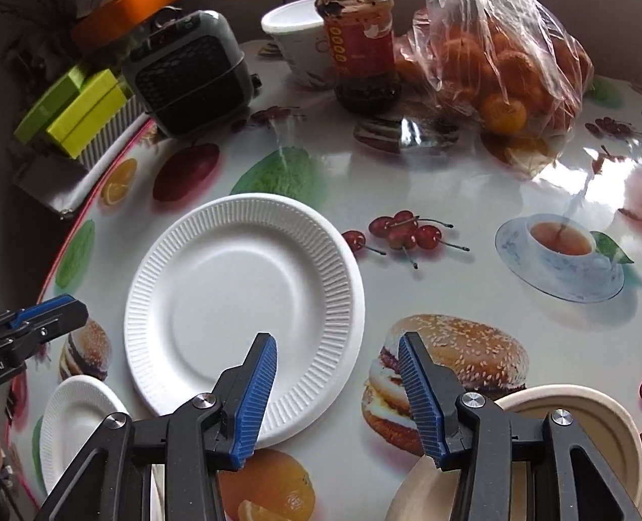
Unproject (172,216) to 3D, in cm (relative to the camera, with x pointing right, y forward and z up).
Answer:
(-13.9, 26.8, 4.1)

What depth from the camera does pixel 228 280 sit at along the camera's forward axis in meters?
0.21

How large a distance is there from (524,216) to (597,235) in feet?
0.21

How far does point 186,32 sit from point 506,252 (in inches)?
12.73

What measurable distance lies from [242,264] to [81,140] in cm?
43.9

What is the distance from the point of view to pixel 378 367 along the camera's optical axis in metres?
0.17

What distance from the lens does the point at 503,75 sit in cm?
18.8

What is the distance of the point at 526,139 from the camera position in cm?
21.9

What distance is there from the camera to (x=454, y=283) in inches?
7.06

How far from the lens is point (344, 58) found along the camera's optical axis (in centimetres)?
22.4

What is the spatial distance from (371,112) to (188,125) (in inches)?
7.70

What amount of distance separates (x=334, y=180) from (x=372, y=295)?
3.90 inches

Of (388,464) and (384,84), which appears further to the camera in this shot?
(384,84)

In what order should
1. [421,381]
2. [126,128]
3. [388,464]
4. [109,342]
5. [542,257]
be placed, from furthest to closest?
[126,128] > [109,342] > [542,257] > [388,464] > [421,381]

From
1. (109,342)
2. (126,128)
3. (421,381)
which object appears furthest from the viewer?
(126,128)

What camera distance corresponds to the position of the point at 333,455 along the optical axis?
150 millimetres

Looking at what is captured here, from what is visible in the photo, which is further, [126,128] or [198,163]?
[126,128]

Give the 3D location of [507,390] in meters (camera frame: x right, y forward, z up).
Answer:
(0.104, 0.142, -0.074)

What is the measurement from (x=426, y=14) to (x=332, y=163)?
0.709 feet

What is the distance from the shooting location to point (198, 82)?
0.26 metres

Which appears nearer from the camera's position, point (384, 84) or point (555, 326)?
point (555, 326)

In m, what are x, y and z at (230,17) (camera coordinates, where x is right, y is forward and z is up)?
(-0.192, 0.476, 0.494)

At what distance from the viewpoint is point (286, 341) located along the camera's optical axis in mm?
187
